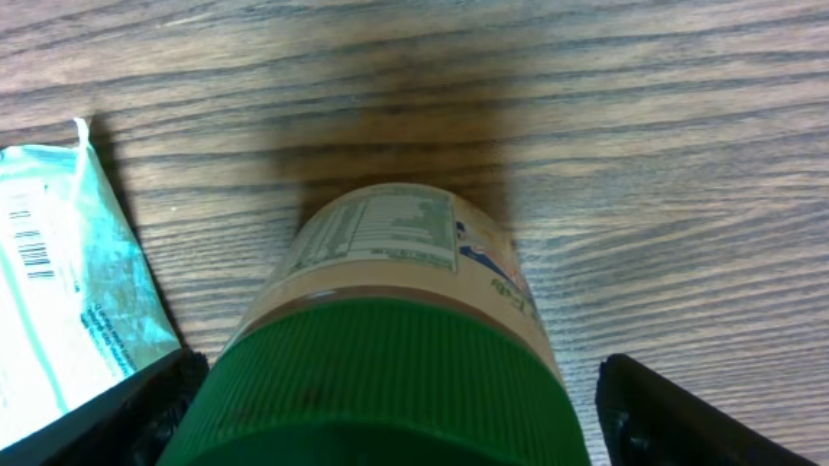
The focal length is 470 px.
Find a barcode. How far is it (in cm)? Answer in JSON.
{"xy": [28, 236], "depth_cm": 11.9}
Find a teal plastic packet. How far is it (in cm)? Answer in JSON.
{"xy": [60, 327], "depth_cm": 12.4}
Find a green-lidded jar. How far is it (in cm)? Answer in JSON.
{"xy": [385, 366], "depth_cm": 6.0}
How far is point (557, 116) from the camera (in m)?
0.121
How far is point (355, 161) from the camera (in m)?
0.127
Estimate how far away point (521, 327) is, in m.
0.079
